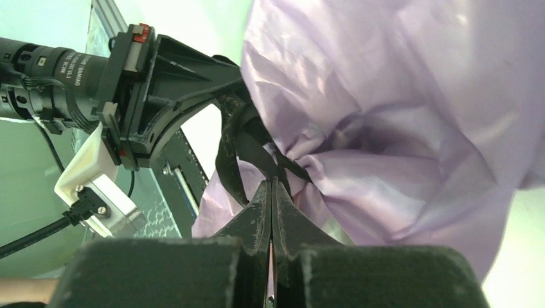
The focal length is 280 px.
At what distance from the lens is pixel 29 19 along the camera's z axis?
551 mm

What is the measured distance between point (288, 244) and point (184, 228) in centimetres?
38.0

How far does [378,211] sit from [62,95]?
21.9 centimetres

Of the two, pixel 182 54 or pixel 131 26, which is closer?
pixel 131 26

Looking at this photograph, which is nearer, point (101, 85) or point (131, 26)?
point (101, 85)

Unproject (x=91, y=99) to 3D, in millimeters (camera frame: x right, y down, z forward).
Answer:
(-117, -35, 175)

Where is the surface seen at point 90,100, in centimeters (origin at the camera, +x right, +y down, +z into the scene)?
(-12.9, -3.8, 19.2)

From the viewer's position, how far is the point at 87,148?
180mm

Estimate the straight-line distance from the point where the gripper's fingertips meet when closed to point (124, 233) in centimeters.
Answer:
10.6

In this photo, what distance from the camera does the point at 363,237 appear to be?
154 millimetres

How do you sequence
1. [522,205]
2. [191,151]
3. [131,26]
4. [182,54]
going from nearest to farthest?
[522,205] < [131,26] < [182,54] < [191,151]

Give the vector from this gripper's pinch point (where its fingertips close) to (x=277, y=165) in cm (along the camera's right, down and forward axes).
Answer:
(0.3, -1.0, 2.0)

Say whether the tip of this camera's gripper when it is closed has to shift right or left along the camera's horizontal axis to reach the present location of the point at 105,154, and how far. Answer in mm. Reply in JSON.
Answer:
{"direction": "left", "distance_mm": 114}

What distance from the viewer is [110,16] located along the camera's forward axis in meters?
0.518

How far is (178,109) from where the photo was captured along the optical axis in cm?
21.9

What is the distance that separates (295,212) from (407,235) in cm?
7.7

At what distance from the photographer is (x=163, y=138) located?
0.221 meters

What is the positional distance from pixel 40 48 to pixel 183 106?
0.102 m

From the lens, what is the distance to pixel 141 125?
0.195 meters

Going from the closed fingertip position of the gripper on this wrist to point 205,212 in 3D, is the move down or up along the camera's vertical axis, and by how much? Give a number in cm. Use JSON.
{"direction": "down", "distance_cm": 4.6}

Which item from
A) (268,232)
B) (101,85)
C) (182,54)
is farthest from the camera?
(182,54)

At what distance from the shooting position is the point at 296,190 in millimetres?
173

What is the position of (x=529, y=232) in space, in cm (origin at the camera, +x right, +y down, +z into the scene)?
(13.7, 4.2, 14.8)

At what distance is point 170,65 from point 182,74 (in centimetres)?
1.1

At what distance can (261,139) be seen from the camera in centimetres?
18.1

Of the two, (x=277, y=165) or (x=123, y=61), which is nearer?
(x=277, y=165)

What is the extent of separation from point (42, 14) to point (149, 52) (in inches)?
21.77
